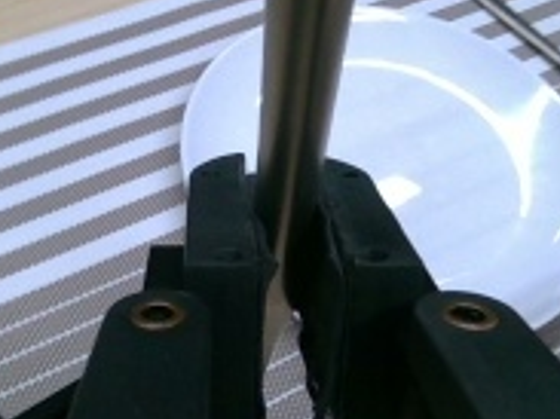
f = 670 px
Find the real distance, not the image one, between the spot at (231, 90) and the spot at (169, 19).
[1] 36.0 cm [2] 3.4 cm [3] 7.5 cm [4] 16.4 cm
[3]

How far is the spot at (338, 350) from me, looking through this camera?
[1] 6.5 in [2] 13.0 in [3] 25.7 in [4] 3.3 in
[4]

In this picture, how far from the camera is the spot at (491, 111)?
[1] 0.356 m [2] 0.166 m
[1]

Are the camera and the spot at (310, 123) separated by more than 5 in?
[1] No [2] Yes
[1]

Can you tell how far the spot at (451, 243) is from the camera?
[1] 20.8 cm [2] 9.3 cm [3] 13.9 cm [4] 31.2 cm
[4]

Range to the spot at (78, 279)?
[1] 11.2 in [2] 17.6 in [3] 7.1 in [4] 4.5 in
[1]

